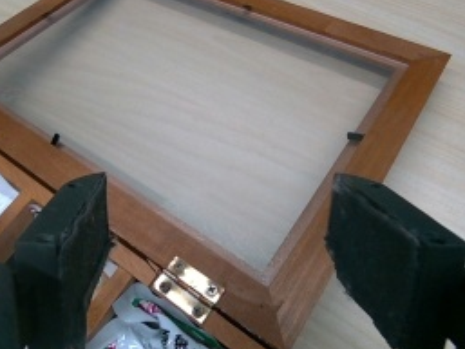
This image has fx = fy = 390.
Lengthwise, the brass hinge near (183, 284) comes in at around 22 mm.
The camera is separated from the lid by 269 mm.
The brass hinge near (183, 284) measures 15 mm across.
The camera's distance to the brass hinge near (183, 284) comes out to 151 mm.
